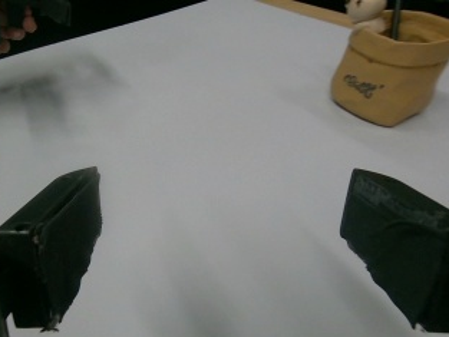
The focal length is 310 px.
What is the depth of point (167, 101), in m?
0.36
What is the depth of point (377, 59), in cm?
25.2
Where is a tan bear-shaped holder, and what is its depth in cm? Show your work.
Pixel: (390, 69)
Opposite edges: (349, 40), (435, 83)
Apparent size = √((435 − 349)² + (83 − 40)²) = 96 px
Actual size ≈ 7.7 cm
Distance = focal length × actual size / apparent size = 310 × 7.7 / 96 = 24.9 cm
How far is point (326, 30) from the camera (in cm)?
45.0
